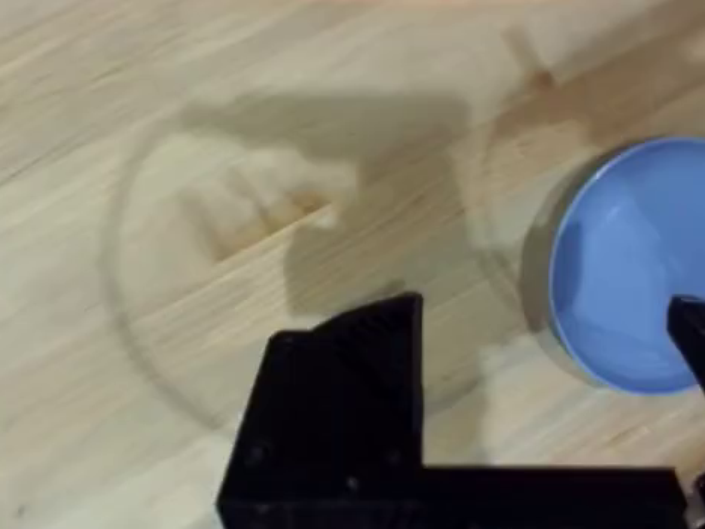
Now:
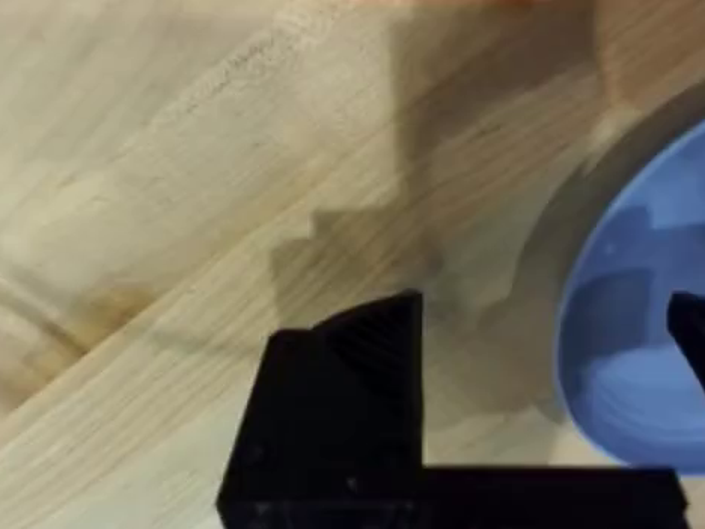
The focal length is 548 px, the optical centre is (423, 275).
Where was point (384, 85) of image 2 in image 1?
[474, 110]
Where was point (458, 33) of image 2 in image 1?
[513, 92]
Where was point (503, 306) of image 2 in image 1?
[521, 252]
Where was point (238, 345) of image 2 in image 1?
[363, 246]
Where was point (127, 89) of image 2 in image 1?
[348, 87]
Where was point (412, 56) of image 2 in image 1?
[489, 98]
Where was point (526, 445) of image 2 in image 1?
[527, 361]
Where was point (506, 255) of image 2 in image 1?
[526, 218]
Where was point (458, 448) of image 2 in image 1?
[483, 354]
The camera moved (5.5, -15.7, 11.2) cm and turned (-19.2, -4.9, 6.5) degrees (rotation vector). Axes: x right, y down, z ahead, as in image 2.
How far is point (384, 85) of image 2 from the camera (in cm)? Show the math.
Match in image 1: (474, 110)
Lens distortion: small
Corrected for the turn = (474, 110) rotated by (19.2, 4.9, -6.5) degrees = (501, -135)
Disparity in y = -135 − 85 = -220 px
Pixels from centre = -135 − 275 = -410 px
Depth = (focal length × move down − pixels from centre × move ahead) ÷ disparity = (548 × (-15.7) − (-410) × 11.2) ÷ (-220) = (-8603.6 − (-4592)) ÷ (-220) = -4011.6 ÷ (-220) = 18.2 cm
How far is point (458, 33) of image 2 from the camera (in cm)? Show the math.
Match in image 1: (513, 92)
Lens distortion: small
Corrected for the turn = (513, 92) rotated by (19.2, 4.9, -6.5) degrees = (548, -169)
Disparity in y = -169 − 33 = -202 px
Pixels from centre = -169 − 275 = -444 px
Depth = (focal length × move down − pixels from centre × move ahead) ÷ disparity = (548 × (-15.7) − (-444) × 11.2) ÷ (-202) = (-8603.6 − (-4972.8)) ÷ (-202) = -3630.8 ÷ (-202) = 18.0 cm
